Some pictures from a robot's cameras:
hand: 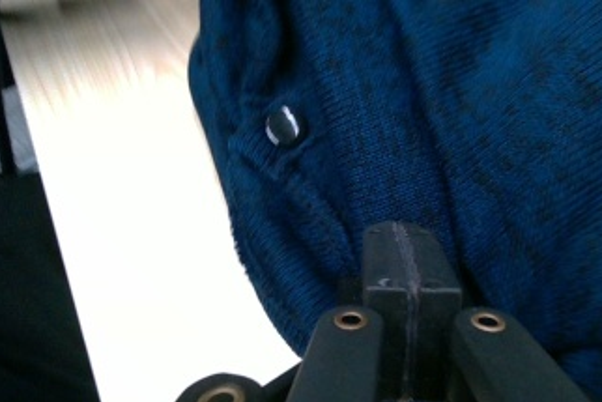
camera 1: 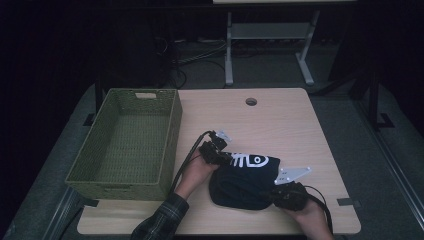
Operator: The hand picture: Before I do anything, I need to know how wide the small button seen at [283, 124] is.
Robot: I'd say 1.3 centimetres.
